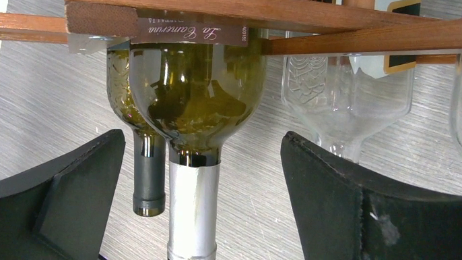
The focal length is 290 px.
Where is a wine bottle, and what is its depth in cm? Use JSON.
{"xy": [149, 197], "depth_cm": 25.6}
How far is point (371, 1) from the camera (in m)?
0.117
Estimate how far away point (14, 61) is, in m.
0.443
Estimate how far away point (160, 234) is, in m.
0.363
